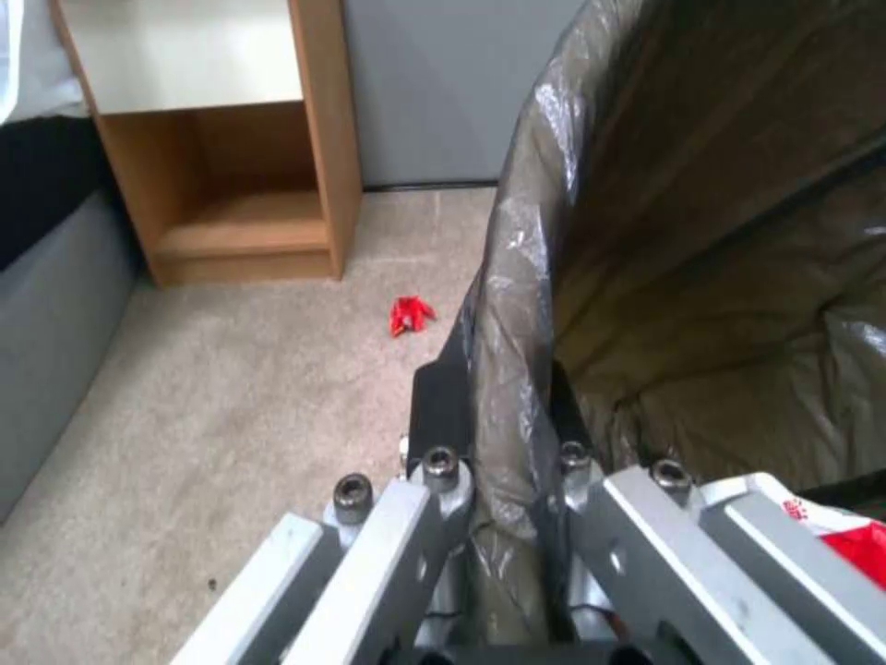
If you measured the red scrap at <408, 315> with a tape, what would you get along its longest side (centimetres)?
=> Approximately 8.5cm.
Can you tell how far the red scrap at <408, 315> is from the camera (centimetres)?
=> I'd estimate 85.4cm.
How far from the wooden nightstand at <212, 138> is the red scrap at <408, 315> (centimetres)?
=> approx 68.5cm
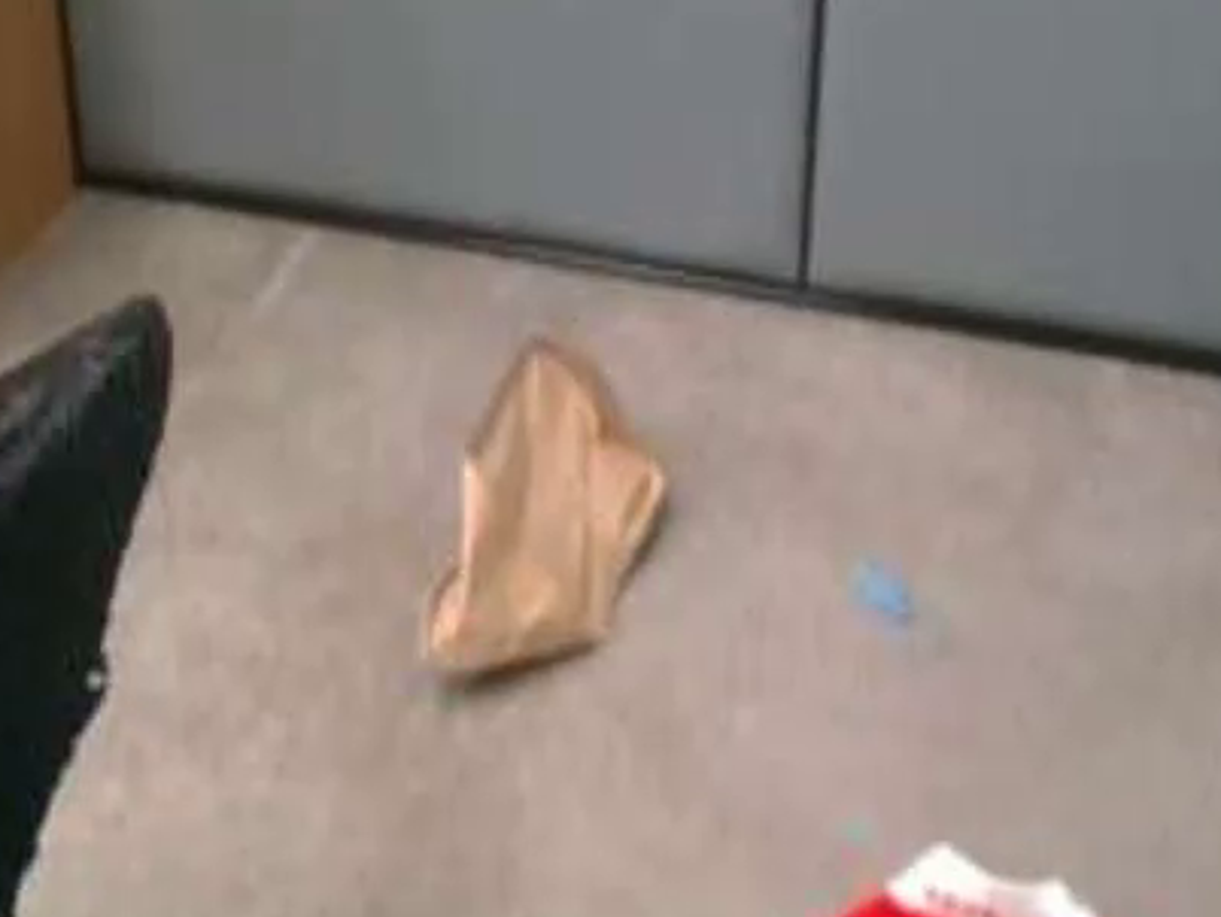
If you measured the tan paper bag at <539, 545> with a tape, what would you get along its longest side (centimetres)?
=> Approximately 19.1cm.
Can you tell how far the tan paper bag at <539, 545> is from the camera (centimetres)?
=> I'd estimate 83.2cm.
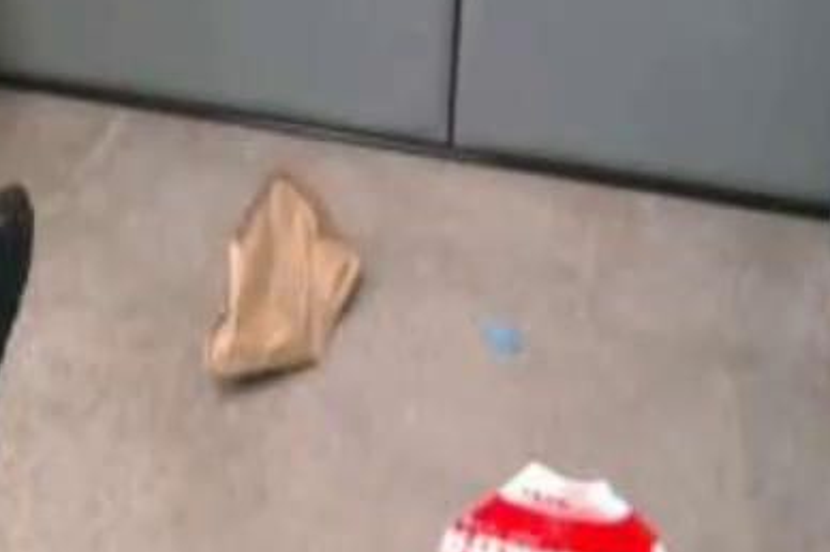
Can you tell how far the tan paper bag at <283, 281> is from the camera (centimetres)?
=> I'd estimate 93.1cm.
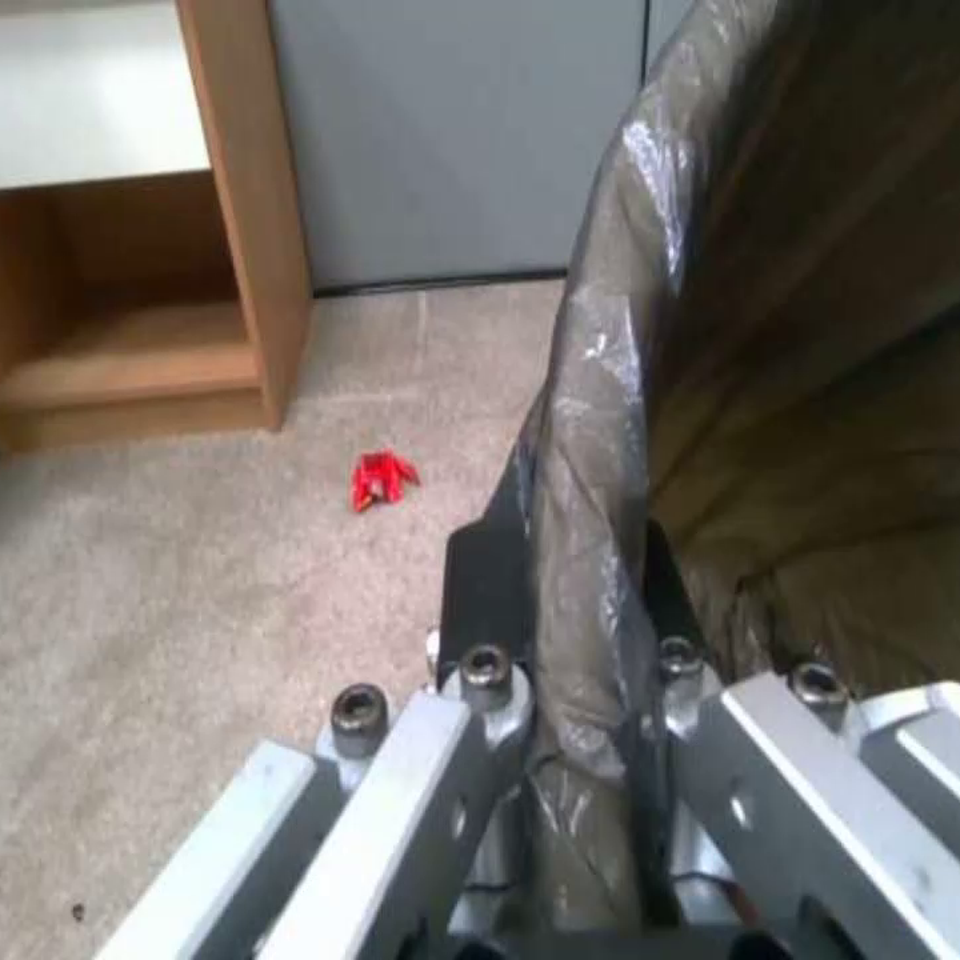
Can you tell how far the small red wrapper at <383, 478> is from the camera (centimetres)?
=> I'd estimate 83.9cm.
